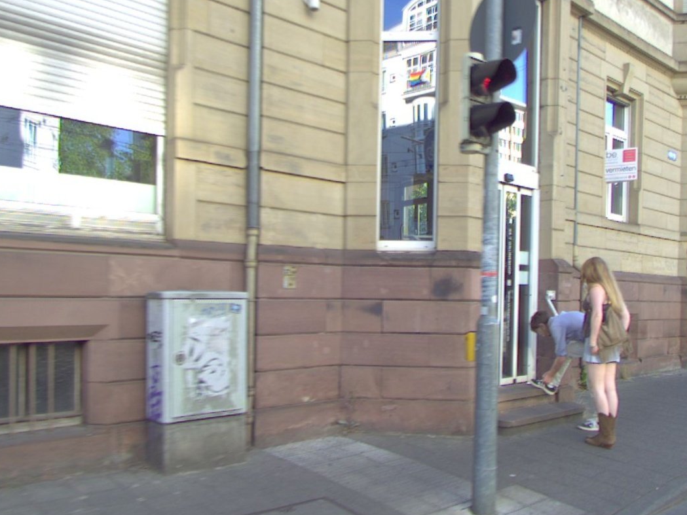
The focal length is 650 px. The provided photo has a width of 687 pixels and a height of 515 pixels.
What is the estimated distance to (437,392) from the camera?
6390 millimetres

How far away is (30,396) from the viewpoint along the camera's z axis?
15.7ft

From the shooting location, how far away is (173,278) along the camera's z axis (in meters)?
5.33

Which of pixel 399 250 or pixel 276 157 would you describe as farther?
pixel 399 250

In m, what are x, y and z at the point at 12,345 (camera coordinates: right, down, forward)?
(-2.41, 0.62, 4.60)

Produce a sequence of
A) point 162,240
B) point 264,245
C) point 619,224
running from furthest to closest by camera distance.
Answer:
point 619,224 > point 264,245 > point 162,240

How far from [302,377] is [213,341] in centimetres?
126

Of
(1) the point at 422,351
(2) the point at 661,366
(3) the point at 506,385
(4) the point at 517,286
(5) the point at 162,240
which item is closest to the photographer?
(5) the point at 162,240

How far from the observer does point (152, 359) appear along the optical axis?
4952 millimetres

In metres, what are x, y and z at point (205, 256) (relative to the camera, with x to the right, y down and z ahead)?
(-1.18, -0.01, 5.54)

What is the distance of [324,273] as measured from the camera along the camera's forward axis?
248 inches

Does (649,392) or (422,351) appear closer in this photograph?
(422,351)

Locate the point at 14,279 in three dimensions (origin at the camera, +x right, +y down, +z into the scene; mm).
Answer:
(-2306, 144, 4463)

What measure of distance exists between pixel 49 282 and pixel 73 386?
874 mm

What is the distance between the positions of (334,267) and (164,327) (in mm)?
2029

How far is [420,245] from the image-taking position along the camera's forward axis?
266 inches

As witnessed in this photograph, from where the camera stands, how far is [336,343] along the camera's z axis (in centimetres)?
637

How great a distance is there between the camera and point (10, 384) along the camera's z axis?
15.1 ft

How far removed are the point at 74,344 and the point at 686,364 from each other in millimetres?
11464

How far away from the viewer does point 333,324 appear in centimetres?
637

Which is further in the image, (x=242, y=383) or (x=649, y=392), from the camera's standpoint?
(x=649, y=392)

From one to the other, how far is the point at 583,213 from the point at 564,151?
255 centimetres

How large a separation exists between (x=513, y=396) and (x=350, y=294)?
204 cm
